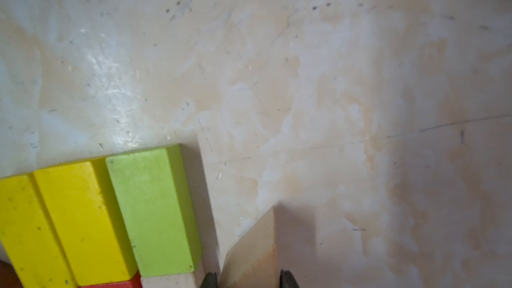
From the image, estimate how long the green block really is. (Unit: inches)
Answer:
roughly 2.4 inches
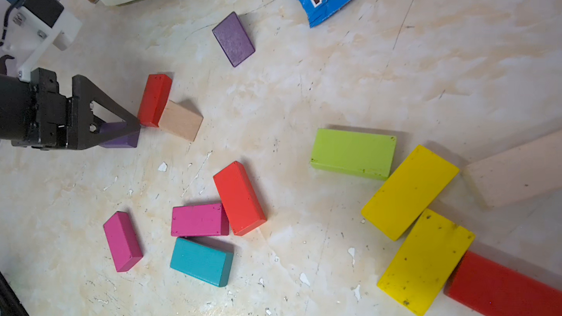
From the image, estimate how long the speckled yellow block at pixel column 425, row 262 really is. (Unit: inches)
Answer:
roughly 2.3 inches
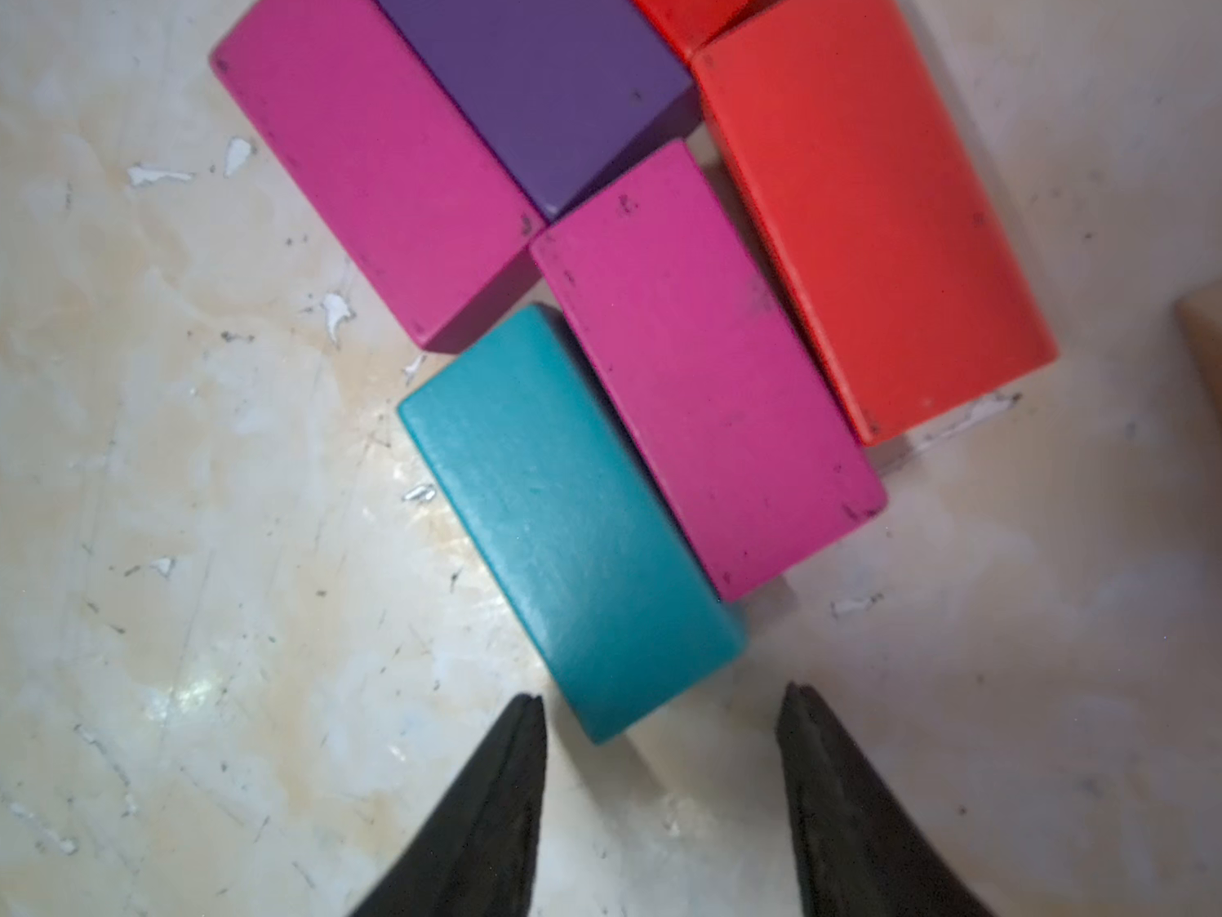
From the image, estimate how long the teal block really is. (Unit: inches)
Answer:
roughly 2.3 inches
